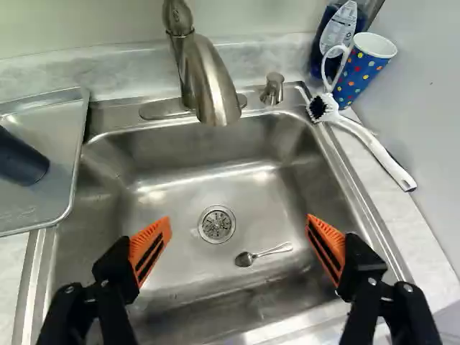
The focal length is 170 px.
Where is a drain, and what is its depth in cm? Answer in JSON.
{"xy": [216, 223], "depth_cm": 51.8}
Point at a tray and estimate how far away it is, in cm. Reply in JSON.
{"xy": [57, 196], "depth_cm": 29.8}
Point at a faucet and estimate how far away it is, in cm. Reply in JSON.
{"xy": [208, 78], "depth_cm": 17.8}
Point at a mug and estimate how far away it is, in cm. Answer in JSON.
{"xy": [363, 68], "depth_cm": 34.0}
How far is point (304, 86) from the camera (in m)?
0.480
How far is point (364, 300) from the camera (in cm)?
9.3
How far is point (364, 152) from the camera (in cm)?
39.5
